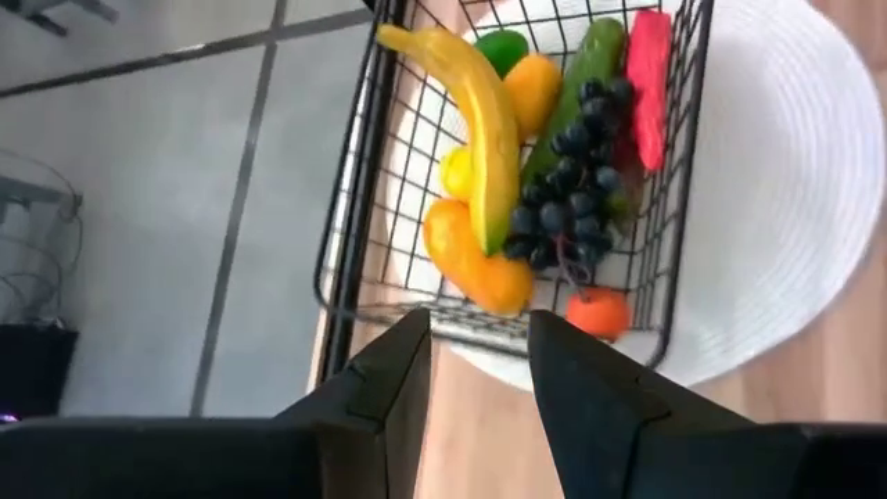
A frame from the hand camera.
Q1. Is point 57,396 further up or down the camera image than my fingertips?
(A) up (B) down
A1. B

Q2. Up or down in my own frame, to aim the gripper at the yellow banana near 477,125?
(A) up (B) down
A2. A

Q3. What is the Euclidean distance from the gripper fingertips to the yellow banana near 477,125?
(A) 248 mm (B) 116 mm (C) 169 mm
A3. A

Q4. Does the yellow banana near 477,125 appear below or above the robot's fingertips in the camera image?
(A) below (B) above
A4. B

